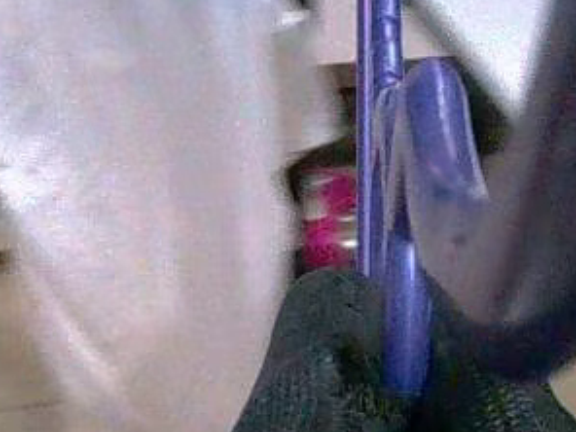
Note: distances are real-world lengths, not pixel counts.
The vector from the spot at pixel (59, 215) to the spot at pixel (8, 106) has a length of 4 in.
Behind the spot at pixel (462, 359), at a greater camera distance, sits the spot at pixel (197, 14), by 16 in.
The distance from the camera to the spot at pixel (211, 22) is 19 in.
The camera sees the spot at pixel (8, 106) at a depth of 25 in.
As the crow flies, the spot at pixel (197, 14) to the spot at pixel (462, 359) is 17 in.
The depth of the spot at pixel (257, 96) is 19 in.
Between the spot at pixel (211, 22) and the spot at pixel (271, 144), the distance is 3 in.
The distance from the camera to the spot at pixel (271, 144) is 20 in.
